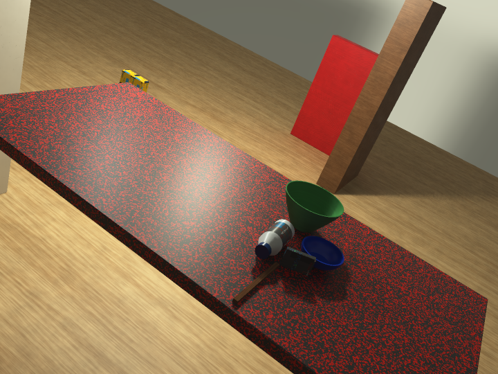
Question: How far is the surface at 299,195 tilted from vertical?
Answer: 29 deg

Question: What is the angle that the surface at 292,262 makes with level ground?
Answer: 90 deg

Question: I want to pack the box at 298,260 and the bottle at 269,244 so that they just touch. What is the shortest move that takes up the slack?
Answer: 1.0 centimetres

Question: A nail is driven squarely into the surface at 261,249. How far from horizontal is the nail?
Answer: 1 deg

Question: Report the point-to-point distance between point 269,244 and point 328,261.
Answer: 16.0 centimetres

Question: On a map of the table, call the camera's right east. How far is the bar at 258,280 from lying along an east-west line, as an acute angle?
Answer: 58 deg

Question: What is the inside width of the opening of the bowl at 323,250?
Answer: 8.8 centimetres

